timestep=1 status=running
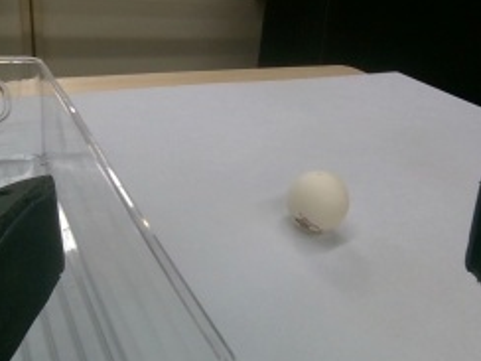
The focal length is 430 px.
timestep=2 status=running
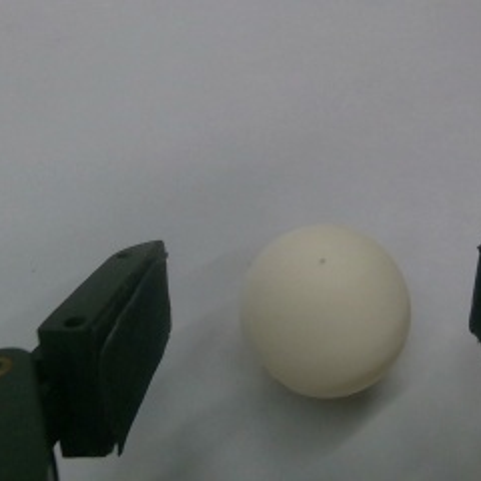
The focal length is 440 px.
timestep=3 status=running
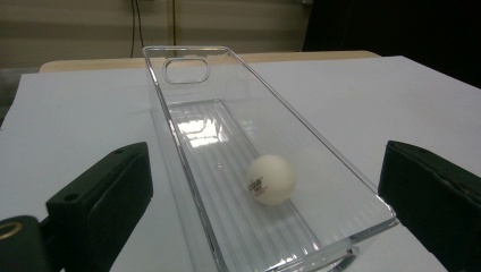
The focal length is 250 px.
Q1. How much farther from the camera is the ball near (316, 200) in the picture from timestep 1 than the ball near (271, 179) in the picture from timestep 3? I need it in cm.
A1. 7.3 centimetres

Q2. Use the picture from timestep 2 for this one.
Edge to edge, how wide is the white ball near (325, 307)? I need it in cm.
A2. about 3.5 centimetres

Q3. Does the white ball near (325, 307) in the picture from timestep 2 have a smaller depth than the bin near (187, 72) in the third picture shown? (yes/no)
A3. yes

